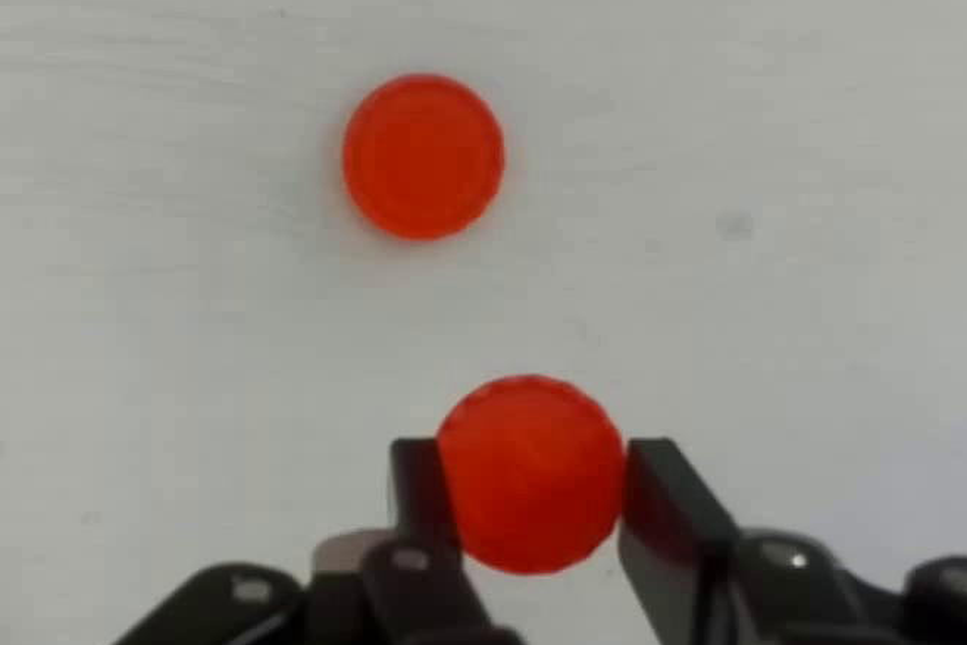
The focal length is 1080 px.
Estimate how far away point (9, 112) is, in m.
0.203
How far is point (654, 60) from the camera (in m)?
0.212
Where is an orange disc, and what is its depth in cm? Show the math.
Location: (421, 132)
Opposite edges: (423, 74), (423, 240)
Size in pixels = 240 - 74 = 166 px
Physical size: about 3.1 cm
Depth = focal length * physical size / size in pixels = 1080 * 3.1 / 166 = 20.2 cm
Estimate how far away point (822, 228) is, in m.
0.225
